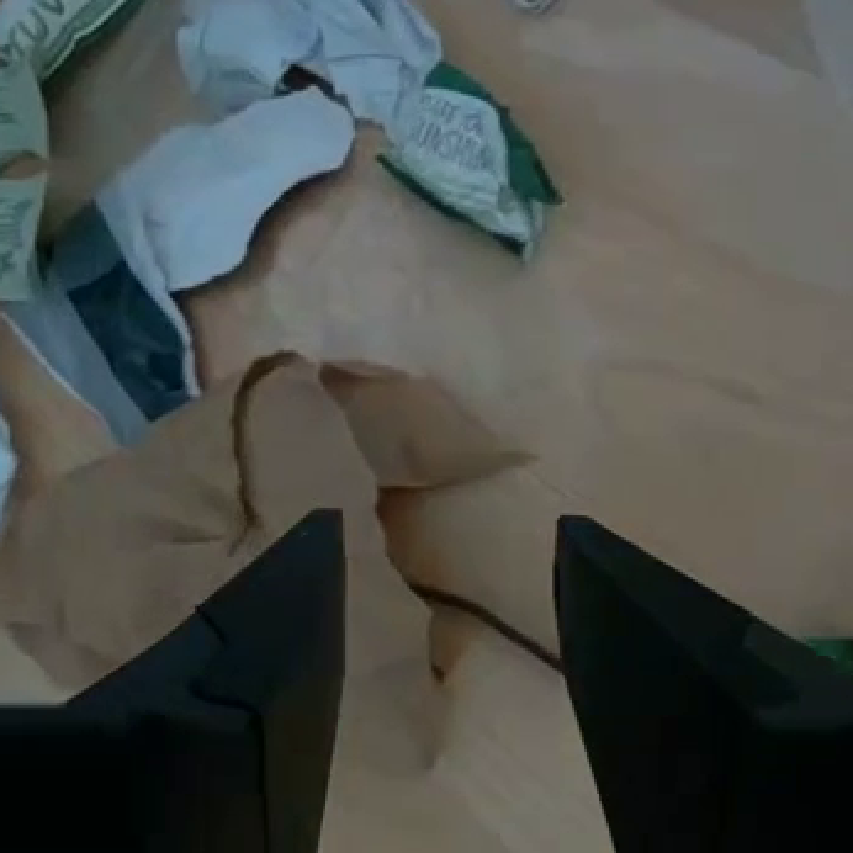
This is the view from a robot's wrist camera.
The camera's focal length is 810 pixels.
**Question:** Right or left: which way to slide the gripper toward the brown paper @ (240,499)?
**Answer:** left

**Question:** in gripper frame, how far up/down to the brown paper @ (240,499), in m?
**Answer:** 0.030 metres down

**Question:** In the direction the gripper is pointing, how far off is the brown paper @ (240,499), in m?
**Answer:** 0.074 metres

